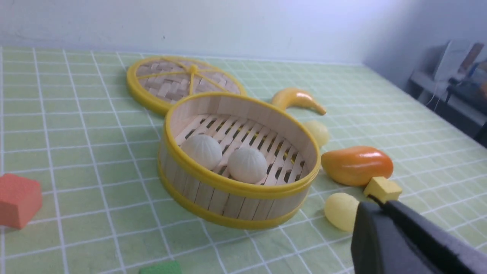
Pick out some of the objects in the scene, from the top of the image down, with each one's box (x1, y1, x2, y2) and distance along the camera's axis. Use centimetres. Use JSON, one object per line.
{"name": "yellow round toy", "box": [127, 56, 247, 116], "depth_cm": 59.2}
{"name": "yellow banana", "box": [271, 88, 326, 115], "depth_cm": 66.5}
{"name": "bamboo steamer basket", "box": [158, 92, 320, 229], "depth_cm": 51.3}
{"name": "orange toy vegetable", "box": [321, 146, 393, 186], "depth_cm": 51.6}
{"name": "red block", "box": [0, 174, 42, 229], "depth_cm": 31.8}
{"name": "yellow block", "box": [363, 177, 403, 203], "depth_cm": 50.2}

